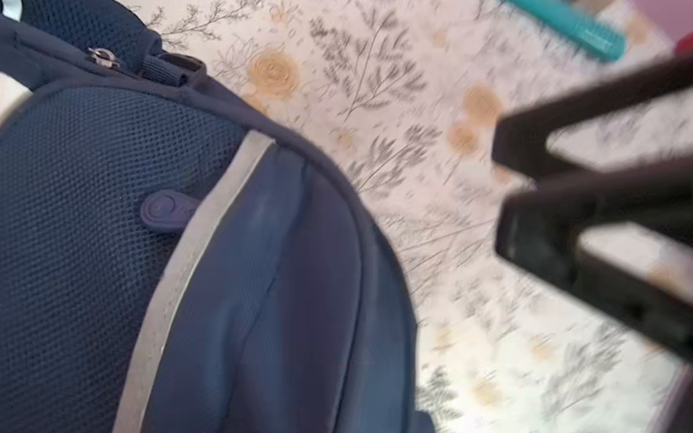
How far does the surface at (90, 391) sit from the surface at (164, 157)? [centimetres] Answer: Straight line: 8.5 centimetres.
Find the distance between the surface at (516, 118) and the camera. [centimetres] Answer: The surface at (516, 118) sits about 15.2 centimetres away.
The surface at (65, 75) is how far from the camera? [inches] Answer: The depth is 7.3 inches.
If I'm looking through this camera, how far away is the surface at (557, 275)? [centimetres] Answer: Looks like 10.7 centimetres.
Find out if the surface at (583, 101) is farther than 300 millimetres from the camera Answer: No
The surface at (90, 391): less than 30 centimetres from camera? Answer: Yes
